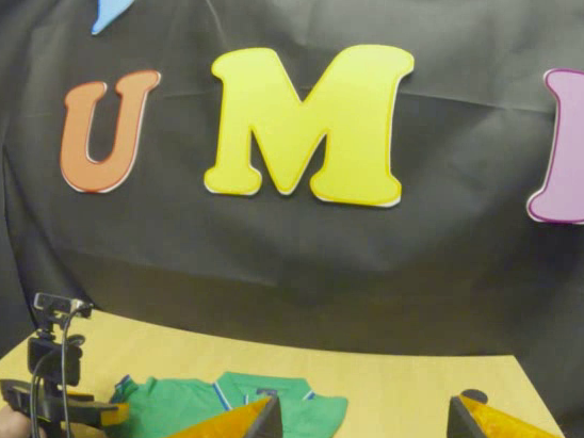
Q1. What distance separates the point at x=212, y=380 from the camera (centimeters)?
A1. 55.4cm from the camera.

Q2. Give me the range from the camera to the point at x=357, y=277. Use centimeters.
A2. Looks like 57.5cm.

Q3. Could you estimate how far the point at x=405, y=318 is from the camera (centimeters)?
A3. The camera is 59.4cm from the point at x=405, y=318.

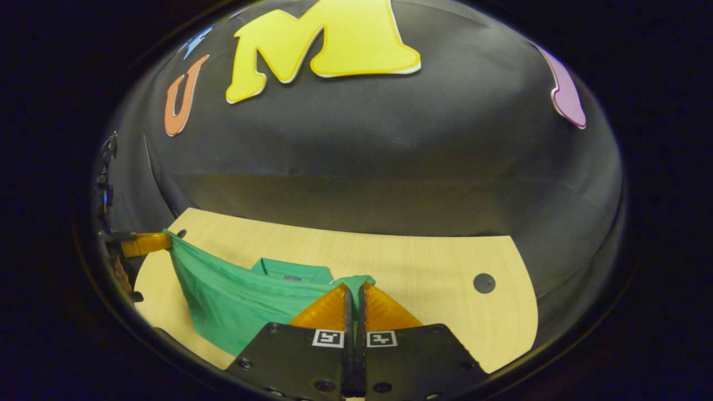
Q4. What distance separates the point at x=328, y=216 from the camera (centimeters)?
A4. 37.5cm from the camera.

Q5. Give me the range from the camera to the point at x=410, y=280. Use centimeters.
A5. Looks like 29.5cm.

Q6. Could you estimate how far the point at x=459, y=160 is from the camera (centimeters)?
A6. The camera is 22.4cm from the point at x=459, y=160.

